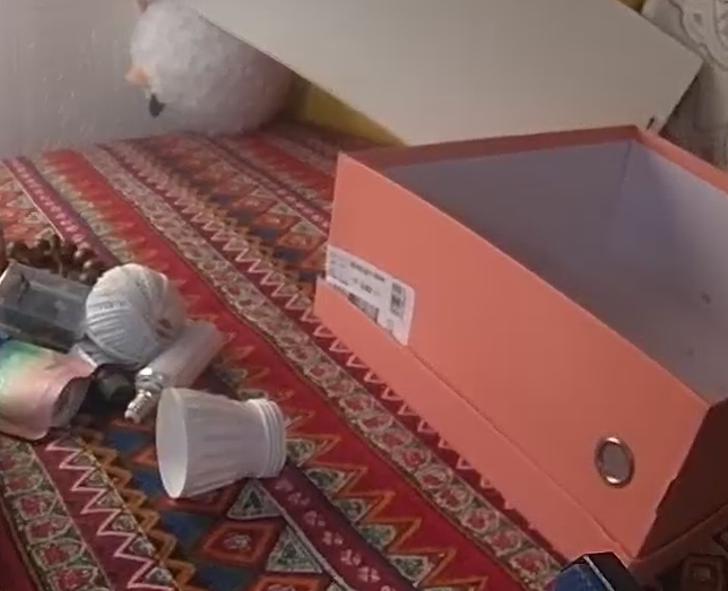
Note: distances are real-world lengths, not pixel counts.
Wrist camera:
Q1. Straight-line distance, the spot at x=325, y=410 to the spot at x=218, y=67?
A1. 54.7 cm

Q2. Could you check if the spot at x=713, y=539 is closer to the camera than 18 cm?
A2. No

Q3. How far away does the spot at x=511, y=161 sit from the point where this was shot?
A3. 56.0 cm

